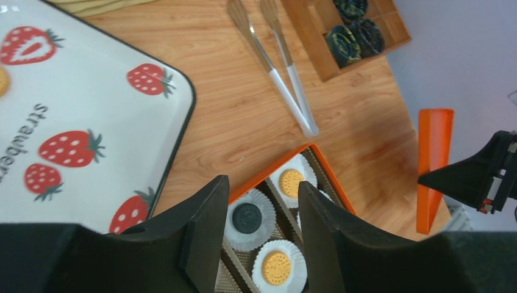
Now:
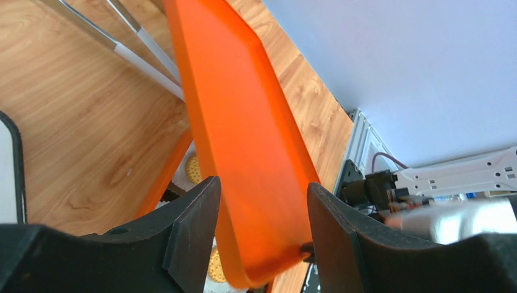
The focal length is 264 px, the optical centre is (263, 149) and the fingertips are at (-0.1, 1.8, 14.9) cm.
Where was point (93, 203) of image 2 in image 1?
[212, 168]
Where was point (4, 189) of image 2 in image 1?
[173, 132]
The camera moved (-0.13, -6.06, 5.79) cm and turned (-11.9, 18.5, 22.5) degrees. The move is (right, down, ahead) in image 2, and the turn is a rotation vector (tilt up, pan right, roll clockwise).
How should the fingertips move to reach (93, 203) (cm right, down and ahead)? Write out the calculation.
Match in image 1: (212, 168)
Lens distortion: small
With the camera's turn undone = (212, 168) rotated by (11.9, -18.5, -22.5) degrees = (118, 151)
Disparity in y = 151 - 203 = -52 px
Pixels from centre = 151 - 149 = 2 px
Depth = (focal length × move down - pixels from centre × move ahead) / disparity = (264 × (-6.06) - 2 × 5.79) / (-52) = (-1599.84 - 11.58) / (-52) = -1611.42 / (-52) = 31.0 cm
Right of the camera ≈ -20.2 cm
Down from the camera ≈ 6.5 cm
From the fingertips = (right, down, depth) - fingertips = (-20.2, 6.5, 31.0) - (-0.1, 1.8, 14.9) = (-20.1, 4.7, 16.1) cm
Is that point where the fingertips would close? no
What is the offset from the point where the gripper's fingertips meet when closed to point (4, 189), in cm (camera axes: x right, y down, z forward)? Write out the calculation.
Match in image 1: (173, 132)
Lens distortion: small
With the camera's turn undone = (173, 132) rotated by (11.9, -18.5, -22.5) degrees = (49, 131)
Disparity in y = 131 - 189 = -58 px
Pixels from centre = 131 - 149 = -18 px
Depth = (focal length × move down - pixels from centre × move ahead) / disparity = (264 × (-6.06) - (-18) × 5.79) / (-58) = (-1599.84 - (-104.22)) / (-58) = -1495.62 / (-58) = 25.8 cm
Right of the camera ≈ -25.6 cm
Down from the camera ≈ 4.0 cm
From the fingertips = (right, down, depth) - fingertips = (-25.6, 4.0, 25.8) - (-0.1, 1.8, 14.9) = (-25.5, 2.2, 10.9) cm
Is that point where the fingertips would close? no
